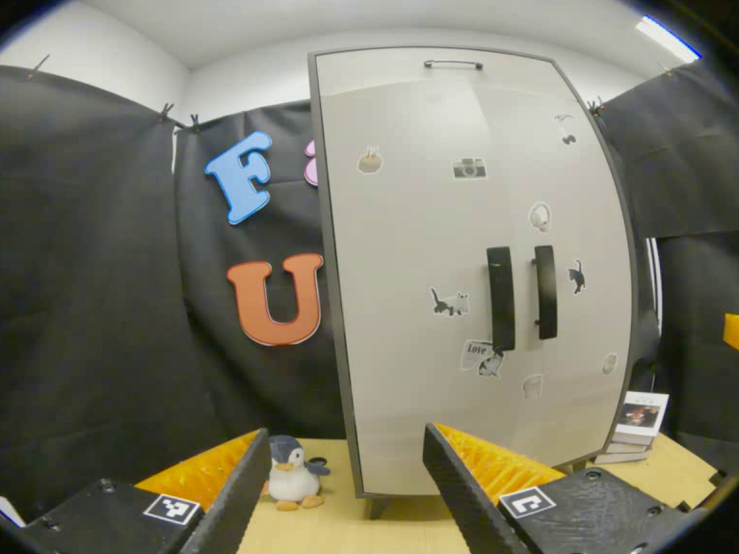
1. How far away does the white cabinet @ [426, 232] sit from the point where this was shot? Give it in cm.
43.3 centimeters from the camera.
2. whether pixel [327, 201] is farther from the viewer than pixel [351, 507]
True or false?
false
3. How far is the toy penguin @ [294, 473] from where the picture was taken? Give it in cm.
The toy penguin @ [294, 473] sits about 56.6 centimeters away.
4. camera to pixel [307, 229] distance pls
Give it in cm.
I'd estimate 101.4 centimeters.
5. Which sits closer to the camera, pixel [478, 349] or pixel [300, 401], in this frame?
The closer one is pixel [478, 349].
6. Check which of pixel [161, 448] and pixel [407, 280] is farther from the camera.
Pixel [161, 448] is deeper.
7. I'd like to know the distance between the white cabinet @ [426, 232] and pixel [161, 448]. Give it in cm.
My estimate is 103.4 centimeters.
8. What is the distance between pixel [478, 349] and the toy penguin @ [294, 473], measured point to point? Give it in cm.
Around 53.7 centimeters, point to point.
